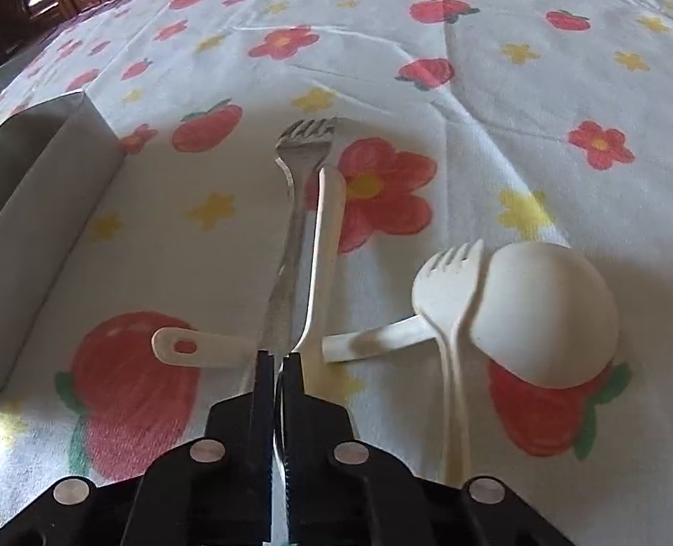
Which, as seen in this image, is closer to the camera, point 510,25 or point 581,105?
point 581,105

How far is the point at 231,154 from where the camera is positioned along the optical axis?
0.234 metres

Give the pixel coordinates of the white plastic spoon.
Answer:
(324, 243)

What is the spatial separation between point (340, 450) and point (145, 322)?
132mm

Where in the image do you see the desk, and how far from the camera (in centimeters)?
(597, 81), 20.4 centimeters

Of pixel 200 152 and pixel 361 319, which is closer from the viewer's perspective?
pixel 361 319

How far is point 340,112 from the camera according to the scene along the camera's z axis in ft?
0.761

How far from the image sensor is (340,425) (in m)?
0.094

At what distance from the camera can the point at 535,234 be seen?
0.532ft

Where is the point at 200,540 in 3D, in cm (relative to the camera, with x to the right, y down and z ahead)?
(-2.3, 4.9, 6.5)

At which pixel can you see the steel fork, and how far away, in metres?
[296,201], 0.201 metres

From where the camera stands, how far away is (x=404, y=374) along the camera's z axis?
14.4 centimetres

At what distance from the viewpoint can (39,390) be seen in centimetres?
17.2

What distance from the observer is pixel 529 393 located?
131mm

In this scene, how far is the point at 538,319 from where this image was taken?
0.121 meters

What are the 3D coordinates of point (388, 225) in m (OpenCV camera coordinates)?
(0.022, -0.020, 0.182)

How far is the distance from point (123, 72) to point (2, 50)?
174.3cm

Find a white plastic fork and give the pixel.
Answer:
(449, 292)

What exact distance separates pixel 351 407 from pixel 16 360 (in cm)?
18.2

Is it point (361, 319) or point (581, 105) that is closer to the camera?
point (361, 319)

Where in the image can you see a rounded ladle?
(548, 320)

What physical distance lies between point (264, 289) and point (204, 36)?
302 millimetres
